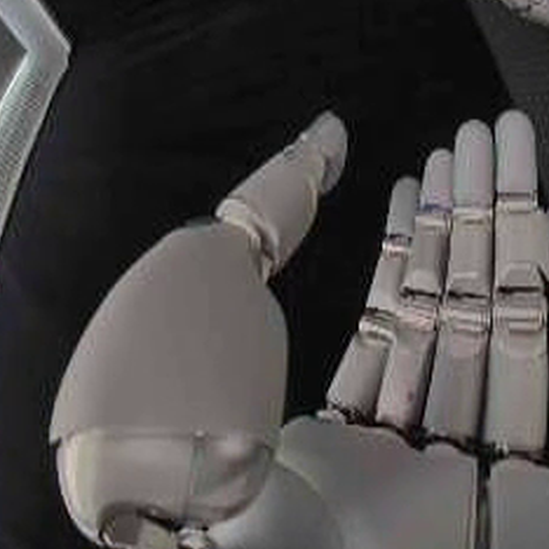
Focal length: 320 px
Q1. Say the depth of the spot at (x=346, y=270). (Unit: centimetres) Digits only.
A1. 68.3

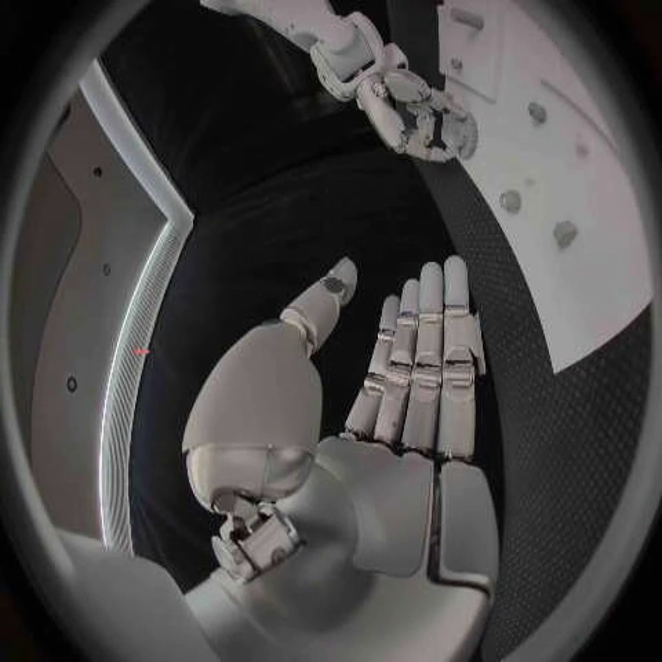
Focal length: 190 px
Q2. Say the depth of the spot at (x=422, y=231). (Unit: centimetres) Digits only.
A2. 76.5

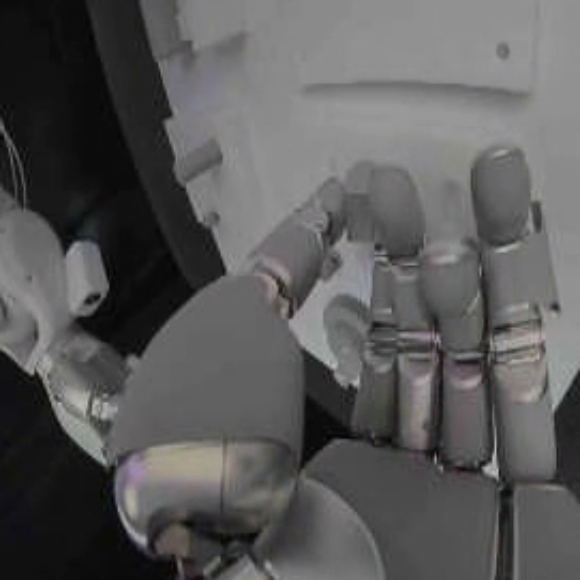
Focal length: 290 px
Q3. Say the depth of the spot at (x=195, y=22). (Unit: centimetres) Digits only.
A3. 15.7

